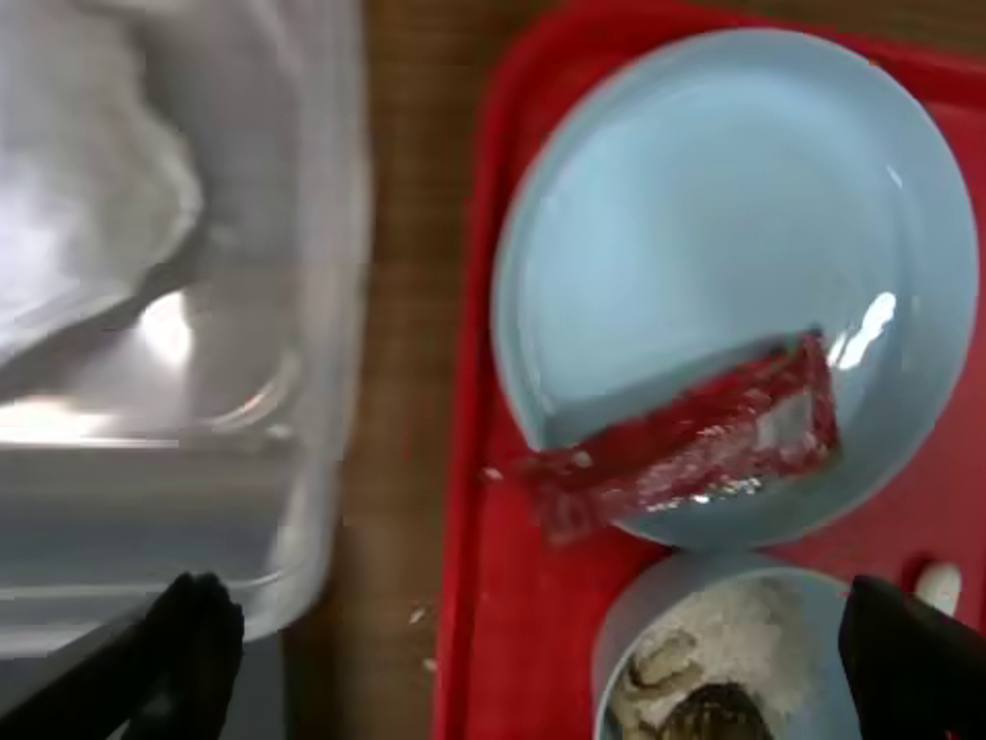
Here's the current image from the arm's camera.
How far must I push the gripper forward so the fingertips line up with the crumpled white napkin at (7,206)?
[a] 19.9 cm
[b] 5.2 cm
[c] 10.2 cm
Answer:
c
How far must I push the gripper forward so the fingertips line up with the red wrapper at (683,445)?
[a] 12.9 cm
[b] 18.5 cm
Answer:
a
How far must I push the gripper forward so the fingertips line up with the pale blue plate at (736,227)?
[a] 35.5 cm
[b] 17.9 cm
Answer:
b
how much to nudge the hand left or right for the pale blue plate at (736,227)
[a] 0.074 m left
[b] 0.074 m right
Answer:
b
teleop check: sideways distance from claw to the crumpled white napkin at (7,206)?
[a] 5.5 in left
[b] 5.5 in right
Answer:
a
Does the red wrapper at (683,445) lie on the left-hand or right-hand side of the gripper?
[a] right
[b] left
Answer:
a
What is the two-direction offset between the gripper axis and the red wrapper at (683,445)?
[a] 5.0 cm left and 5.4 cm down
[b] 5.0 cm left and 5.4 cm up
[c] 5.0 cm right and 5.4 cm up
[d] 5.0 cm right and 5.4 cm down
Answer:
d
